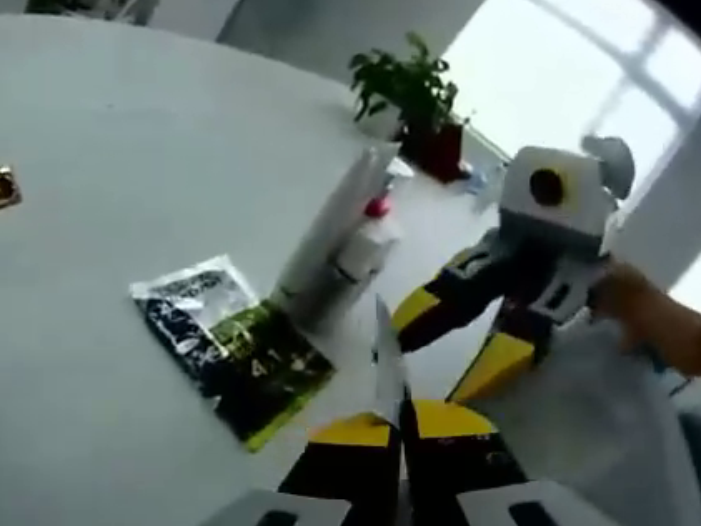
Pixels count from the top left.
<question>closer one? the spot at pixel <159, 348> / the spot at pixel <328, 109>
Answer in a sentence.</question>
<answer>Of the spot at pixel <159, 348> and the spot at pixel <328, 109>, the one in front from the camera's view is the spot at pixel <159, 348>.</answer>
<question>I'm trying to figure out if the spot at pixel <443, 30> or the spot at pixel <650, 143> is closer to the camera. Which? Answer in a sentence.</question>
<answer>Comparing the spot at pixel <443, 30> with the spot at pixel <650, 143>, the nearer to the camera is the spot at pixel <650, 143>.</answer>
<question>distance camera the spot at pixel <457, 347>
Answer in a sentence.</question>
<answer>Seen from the camera, the spot at pixel <457, 347> lies at a depth of 44.9 cm.</answer>
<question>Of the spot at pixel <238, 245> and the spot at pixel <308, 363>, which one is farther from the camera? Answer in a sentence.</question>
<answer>Between the spot at pixel <308, 363> and the spot at pixel <238, 245>, the object deeper in the scene is the spot at pixel <238, 245>.</answer>
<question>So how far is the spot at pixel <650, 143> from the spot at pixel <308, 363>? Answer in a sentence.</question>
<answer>Between the spot at pixel <650, 143> and the spot at pixel <308, 363>, the distance is 255.9 cm.</answer>
